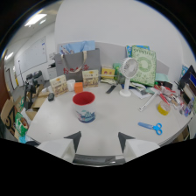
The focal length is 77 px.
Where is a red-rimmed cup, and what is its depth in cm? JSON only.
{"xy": [84, 107], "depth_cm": 23.8}
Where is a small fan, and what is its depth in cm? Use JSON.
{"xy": [127, 75], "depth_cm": 34.9}
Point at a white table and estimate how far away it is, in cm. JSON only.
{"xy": [52, 118], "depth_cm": 30.1}
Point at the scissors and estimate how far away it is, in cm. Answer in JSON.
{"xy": [151, 127], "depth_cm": 23.7}
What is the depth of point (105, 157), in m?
0.184
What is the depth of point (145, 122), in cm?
27.1
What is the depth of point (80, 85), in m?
0.438
